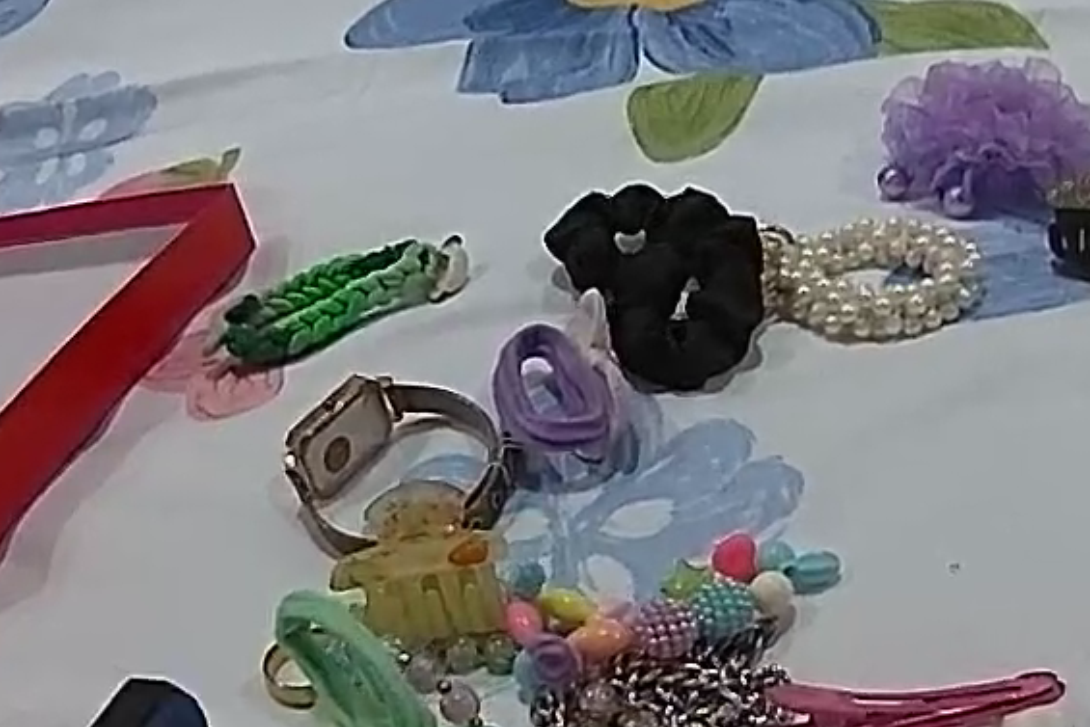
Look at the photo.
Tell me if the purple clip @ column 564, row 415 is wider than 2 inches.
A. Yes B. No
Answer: B
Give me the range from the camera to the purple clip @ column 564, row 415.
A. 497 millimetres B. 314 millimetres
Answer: B
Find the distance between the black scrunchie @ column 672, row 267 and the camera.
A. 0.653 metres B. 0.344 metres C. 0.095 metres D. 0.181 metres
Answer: B
